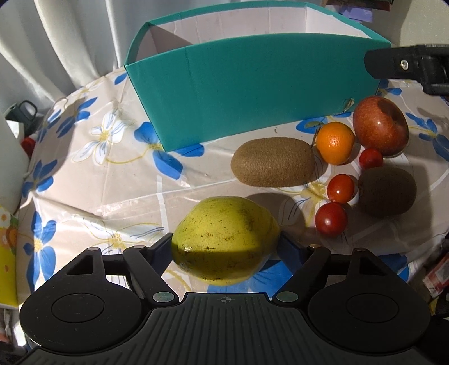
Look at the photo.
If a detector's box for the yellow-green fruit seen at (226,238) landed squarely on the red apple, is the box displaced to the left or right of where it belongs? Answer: right
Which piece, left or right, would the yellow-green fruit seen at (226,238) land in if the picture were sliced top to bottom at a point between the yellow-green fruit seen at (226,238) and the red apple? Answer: left
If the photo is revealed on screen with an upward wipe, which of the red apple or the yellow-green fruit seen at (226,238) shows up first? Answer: the yellow-green fruit
